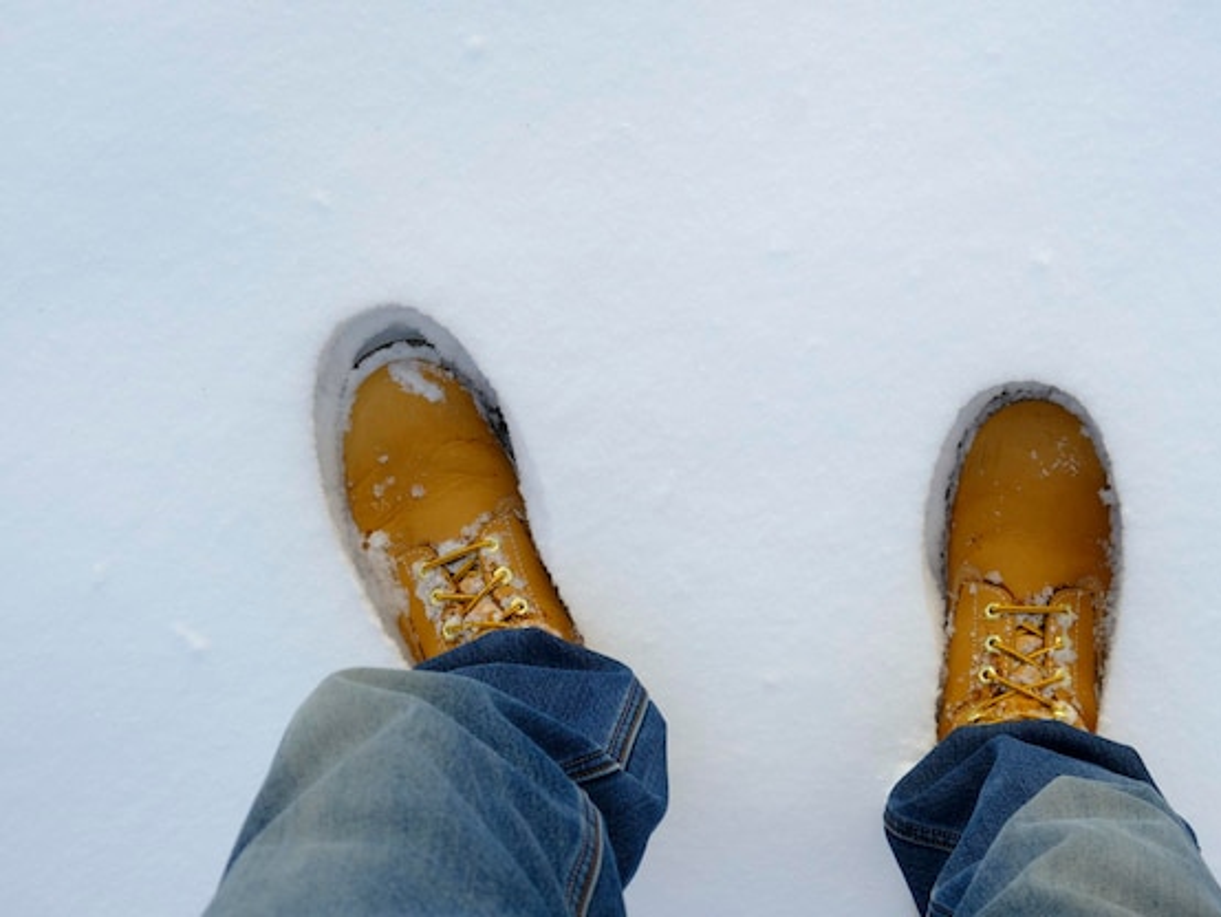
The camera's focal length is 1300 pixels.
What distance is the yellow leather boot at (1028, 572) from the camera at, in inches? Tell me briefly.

20.3 inches or so.

